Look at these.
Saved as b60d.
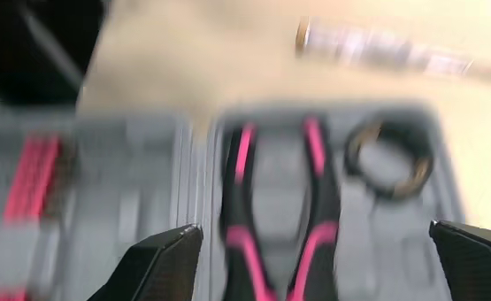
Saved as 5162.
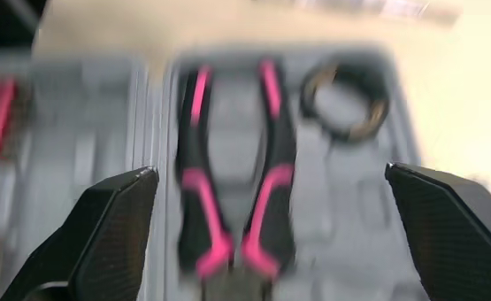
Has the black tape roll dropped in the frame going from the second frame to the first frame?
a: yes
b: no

a

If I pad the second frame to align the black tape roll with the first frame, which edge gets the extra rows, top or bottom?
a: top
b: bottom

a

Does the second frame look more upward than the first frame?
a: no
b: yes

a

